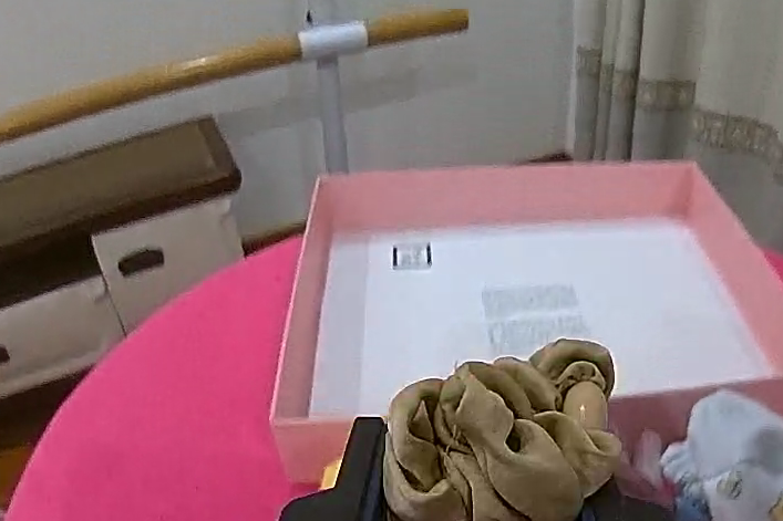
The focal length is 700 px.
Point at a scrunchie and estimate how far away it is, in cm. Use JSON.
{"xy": [490, 476], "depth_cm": 9.7}
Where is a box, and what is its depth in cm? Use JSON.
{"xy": [422, 271], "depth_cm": 50.2}
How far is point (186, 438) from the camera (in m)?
0.376
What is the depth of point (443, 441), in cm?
10.4
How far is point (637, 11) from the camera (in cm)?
151.9
